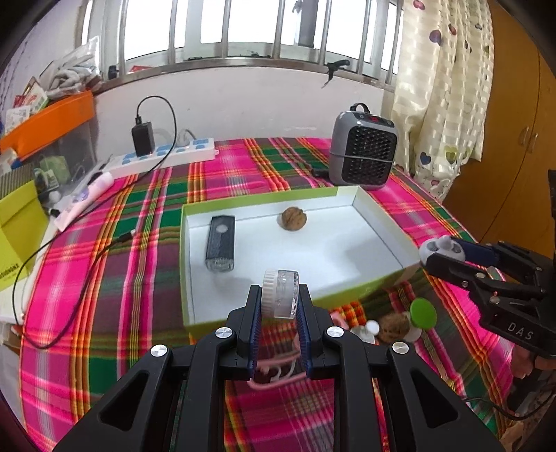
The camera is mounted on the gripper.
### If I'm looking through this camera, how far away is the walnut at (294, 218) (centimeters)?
About 24.7 cm

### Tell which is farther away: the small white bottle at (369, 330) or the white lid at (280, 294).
The small white bottle

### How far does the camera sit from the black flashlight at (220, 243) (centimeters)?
About 20.5 cm

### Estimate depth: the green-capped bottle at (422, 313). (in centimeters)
About 15.4 cm

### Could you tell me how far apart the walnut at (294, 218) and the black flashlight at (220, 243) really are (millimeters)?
About 90 mm

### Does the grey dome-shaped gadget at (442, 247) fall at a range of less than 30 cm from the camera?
Yes

